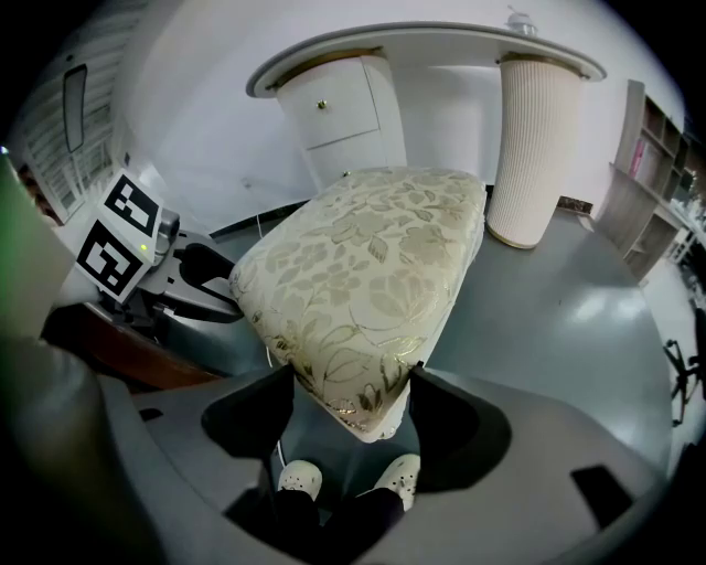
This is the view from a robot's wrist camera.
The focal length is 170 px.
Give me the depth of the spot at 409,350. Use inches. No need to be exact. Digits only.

3

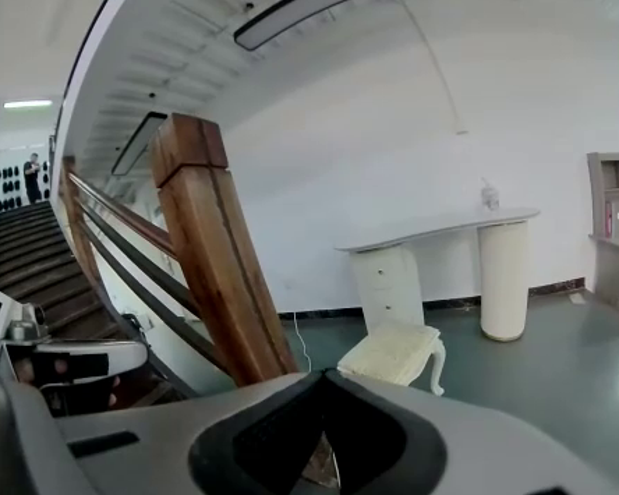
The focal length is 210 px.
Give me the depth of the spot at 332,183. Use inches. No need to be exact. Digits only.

63

